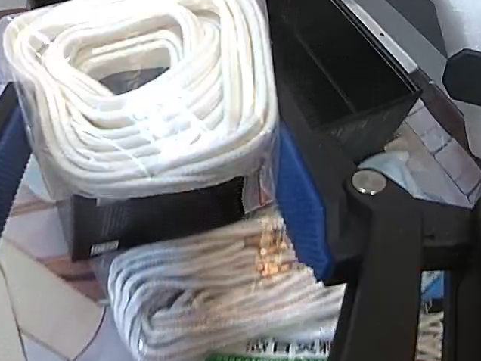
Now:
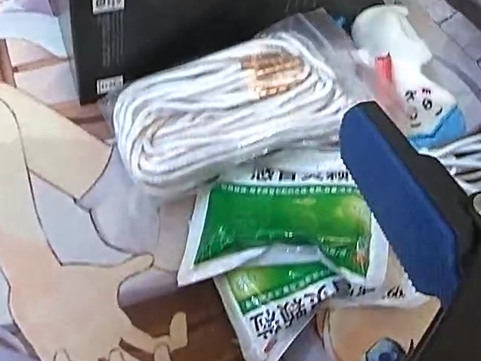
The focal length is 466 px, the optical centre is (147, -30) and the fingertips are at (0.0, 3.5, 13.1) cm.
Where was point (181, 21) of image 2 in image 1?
[182, 193]
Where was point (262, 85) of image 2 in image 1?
[264, 263]
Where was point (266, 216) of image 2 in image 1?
out of view
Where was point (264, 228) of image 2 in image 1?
out of view
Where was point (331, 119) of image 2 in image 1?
[329, 308]
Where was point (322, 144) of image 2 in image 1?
[317, 321]
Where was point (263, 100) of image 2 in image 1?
[264, 283]
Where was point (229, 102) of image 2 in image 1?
[229, 280]
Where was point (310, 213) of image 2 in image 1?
out of view
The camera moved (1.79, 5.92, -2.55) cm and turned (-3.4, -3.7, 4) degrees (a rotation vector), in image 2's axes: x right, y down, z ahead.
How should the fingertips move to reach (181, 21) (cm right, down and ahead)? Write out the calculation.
In image 1: (182, 193)
Lens distortion: too large to triangulate
Depth ≈ 20.2 cm
Right of the camera = (x - centre x) * depth / focal length = (181 - 147) * 20.2 / 466 = 1.5 cm
Down from the camera = (y - centre y) * depth / focal length = (21 - (-30)) * 20.2 / 466 = 2.2 cm
Offset = (right, down, depth) - fingertips = (1.5, 2.2, 20.2) - (0.0, 3.5, 13.1) = (1.5, -1.3, 7.1) cm
Is that point where the fingertips would close? no
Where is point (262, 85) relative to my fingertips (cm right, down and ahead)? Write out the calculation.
In image 1: (264, 263)
Lens distortion: too large to triangulate
Depth ≈ 18.5 cm
Right of the camera ≈ 4.7 cm
Down from the camera ≈ 4.8 cm
Offset = (right, down, depth) - fingertips = (4.7, 4.8, 18.5) - (0.0, 3.5, 13.1) = (4.7, 1.3, 5.4) cm
Is that point where the fingertips would close? no
